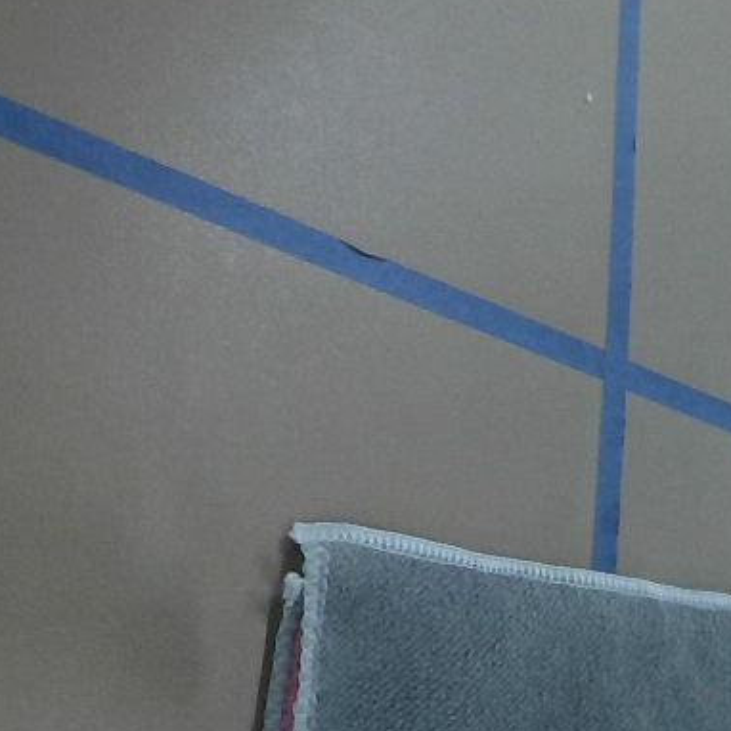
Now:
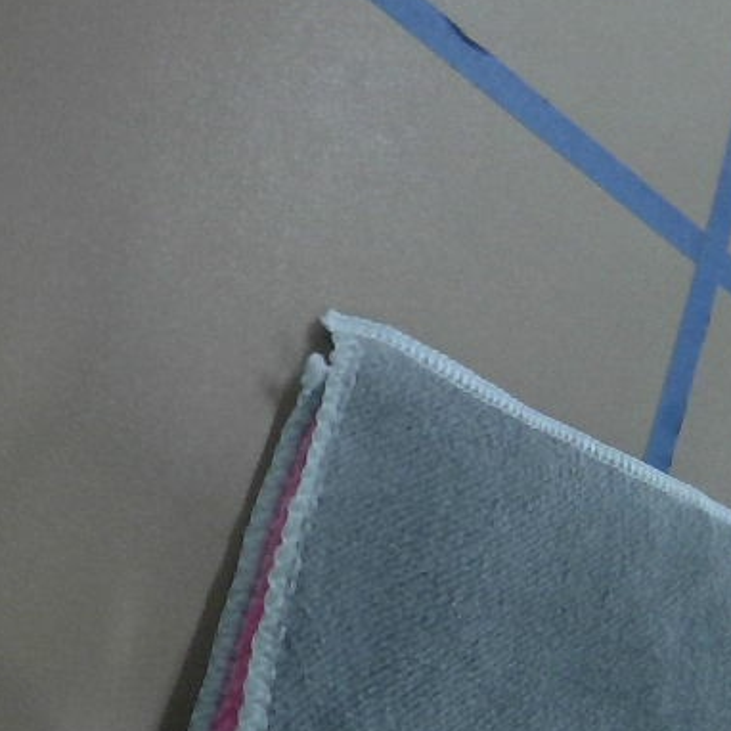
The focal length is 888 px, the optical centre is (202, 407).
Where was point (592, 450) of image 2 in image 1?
[543, 576]
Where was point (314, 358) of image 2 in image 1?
[290, 577]
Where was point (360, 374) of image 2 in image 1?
[331, 577]
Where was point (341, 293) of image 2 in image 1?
[301, 501]
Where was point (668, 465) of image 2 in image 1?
[614, 563]
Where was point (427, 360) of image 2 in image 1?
[386, 543]
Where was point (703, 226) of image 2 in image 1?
[602, 345]
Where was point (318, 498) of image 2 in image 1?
[316, 695]
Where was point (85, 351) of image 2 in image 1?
[98, 622]
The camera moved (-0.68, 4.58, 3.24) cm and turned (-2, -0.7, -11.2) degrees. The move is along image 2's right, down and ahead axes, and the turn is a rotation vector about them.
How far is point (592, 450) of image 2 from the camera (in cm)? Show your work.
Match in image 1: (543, 576)
Lens distortion: small
With the camera's turn undone = (543, 576) rotated by (2, 0.7, 11.2) degrees = (517, 609)
Parallax in y = 609 − 450 = 159 px
Pixels from centre = 609 − 407 = 202 px
Depth = (focal length × move down − pixels from centre × move ahead) / parallax = (888 × 4.58 − 202 × 3.24) / 159 = (4067.04 − 654.48) / 159 = 3412.56 / 159 = 21.5 cm
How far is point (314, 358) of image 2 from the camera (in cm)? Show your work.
Match in image 1: (290, 577)
Lens distortion: small
With the camera's turn undone = (290, 577) rotated by (2, 0.7, 11.2) degrees = (269, 560)
Parallax in y = 560 − 358 = 202 px
Pixels from centre = 560 − 407 = 153 px
Depth = (focal length × move down − pixels from centre × move ahead) / parallax = (888 × 4.58 − 153 × 3.24) / 202 = (4067.04 − 495.72) / 202 = 3571.32 / 202 = 17.7 cm
